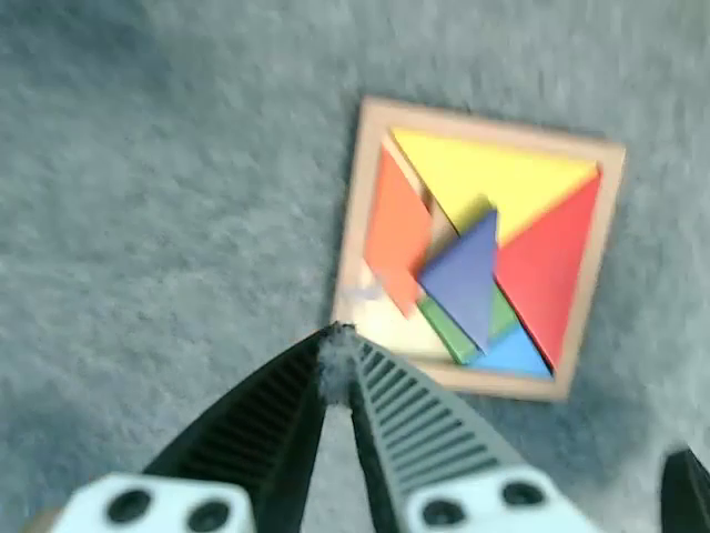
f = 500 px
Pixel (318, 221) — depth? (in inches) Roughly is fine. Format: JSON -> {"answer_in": 9}
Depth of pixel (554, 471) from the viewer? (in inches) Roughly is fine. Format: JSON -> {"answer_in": 10}
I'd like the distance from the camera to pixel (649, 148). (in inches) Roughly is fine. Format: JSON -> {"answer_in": 9}
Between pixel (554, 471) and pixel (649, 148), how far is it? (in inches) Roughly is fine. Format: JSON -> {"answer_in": 7}
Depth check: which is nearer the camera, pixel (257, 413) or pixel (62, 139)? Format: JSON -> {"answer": "pixel (257, 413)"}
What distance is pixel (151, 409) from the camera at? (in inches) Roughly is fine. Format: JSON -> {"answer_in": 9}
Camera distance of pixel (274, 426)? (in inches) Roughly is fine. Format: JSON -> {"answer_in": 4}
